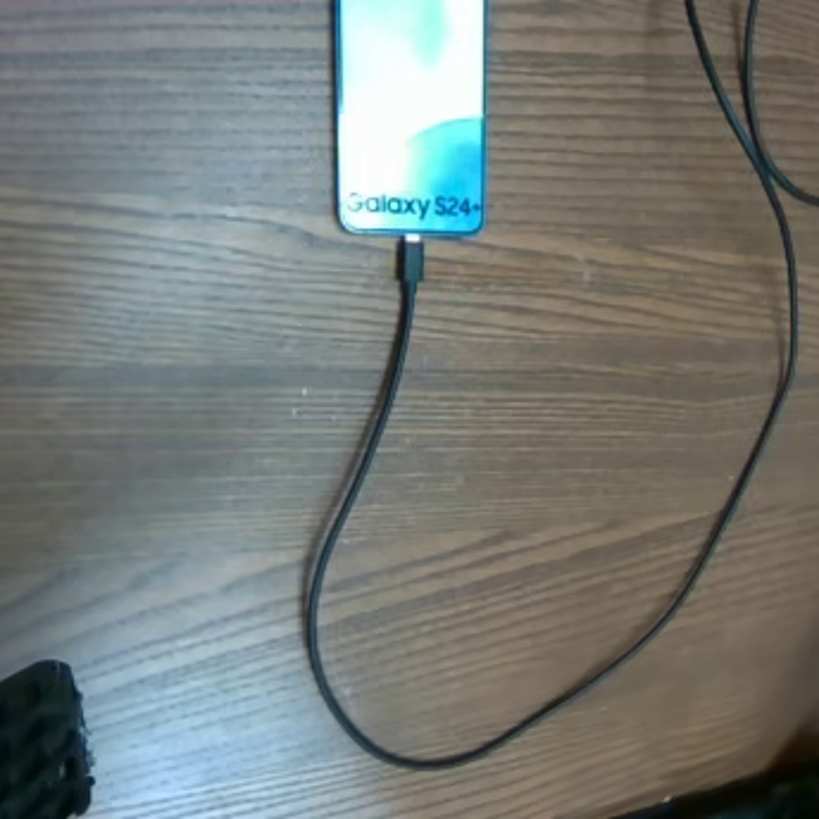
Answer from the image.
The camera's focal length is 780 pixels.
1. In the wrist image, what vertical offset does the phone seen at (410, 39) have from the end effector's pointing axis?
up 8 centimeters
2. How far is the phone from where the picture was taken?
36 centimeters
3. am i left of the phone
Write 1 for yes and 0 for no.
0
